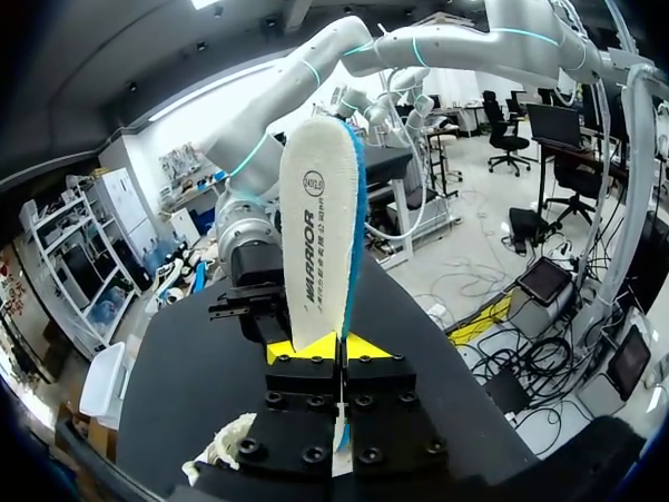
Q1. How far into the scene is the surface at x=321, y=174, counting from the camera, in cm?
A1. 9.8 centimetres.

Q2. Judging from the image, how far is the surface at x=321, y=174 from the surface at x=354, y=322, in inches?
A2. About 12.2 inches, straight-line.

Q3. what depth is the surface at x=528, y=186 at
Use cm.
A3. I'd say 198.7 centimetres.

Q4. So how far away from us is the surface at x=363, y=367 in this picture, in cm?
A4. Roughly 8.2 centimetres from the viewpoint.

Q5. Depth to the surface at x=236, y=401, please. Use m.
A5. The surface at x=236, y=401 sits about 0.286 metres away.

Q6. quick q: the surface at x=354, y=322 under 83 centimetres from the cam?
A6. yes

